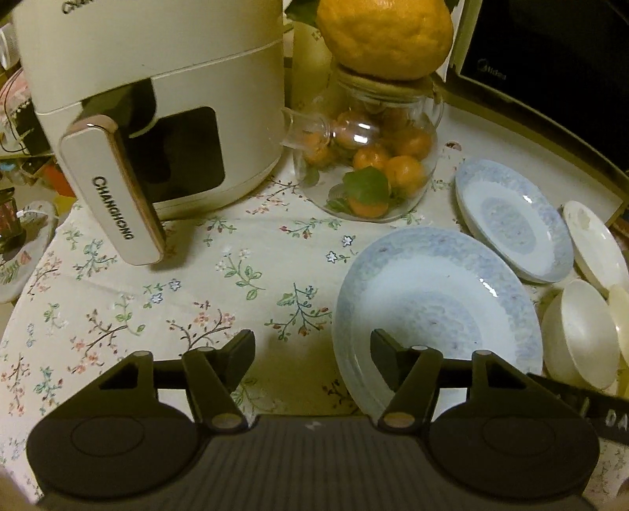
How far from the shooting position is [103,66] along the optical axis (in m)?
0.109

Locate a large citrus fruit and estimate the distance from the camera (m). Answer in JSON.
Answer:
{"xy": [385, 35], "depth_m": 0.126}

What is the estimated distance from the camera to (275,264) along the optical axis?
8.84 inches

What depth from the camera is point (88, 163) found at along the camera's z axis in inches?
4.36

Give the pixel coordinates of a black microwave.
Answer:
[550, 59]

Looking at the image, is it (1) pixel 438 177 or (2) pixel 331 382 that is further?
(1) pixel 438 177

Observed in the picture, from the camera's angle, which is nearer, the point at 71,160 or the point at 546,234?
the point at 71,160

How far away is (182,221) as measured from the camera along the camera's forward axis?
23.5 centimetres

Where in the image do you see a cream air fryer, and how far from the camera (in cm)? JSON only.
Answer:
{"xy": [157, 98], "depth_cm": 14.2}

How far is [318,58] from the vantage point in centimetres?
24.5

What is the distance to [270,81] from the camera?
187 mm

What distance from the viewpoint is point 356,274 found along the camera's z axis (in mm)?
205

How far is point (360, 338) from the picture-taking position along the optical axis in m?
0.193

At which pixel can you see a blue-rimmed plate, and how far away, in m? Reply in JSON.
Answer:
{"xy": [432, 307], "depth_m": 0.216}

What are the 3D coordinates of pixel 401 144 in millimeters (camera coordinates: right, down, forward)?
(80, -109, 236)

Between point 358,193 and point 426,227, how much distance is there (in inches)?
2.48

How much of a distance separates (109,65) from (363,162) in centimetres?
20.6

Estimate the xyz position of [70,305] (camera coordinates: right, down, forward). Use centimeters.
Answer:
(-21.0, 3.4, 18.8)

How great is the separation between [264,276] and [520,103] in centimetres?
34.7

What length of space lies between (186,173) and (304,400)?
185mm
